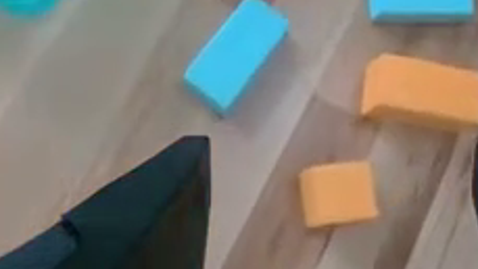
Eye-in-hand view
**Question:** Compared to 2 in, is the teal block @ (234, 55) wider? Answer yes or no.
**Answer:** no

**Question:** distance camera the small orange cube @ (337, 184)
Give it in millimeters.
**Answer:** I'd estimate 338 mm.

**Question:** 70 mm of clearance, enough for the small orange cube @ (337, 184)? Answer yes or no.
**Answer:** yes

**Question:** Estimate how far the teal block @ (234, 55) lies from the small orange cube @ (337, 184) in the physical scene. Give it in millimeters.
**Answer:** Approximately 86 mm.

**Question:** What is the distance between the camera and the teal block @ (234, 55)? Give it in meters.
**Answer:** 0.360 m or so.

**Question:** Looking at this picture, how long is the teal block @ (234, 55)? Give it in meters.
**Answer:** It comes to about 0.062 m.

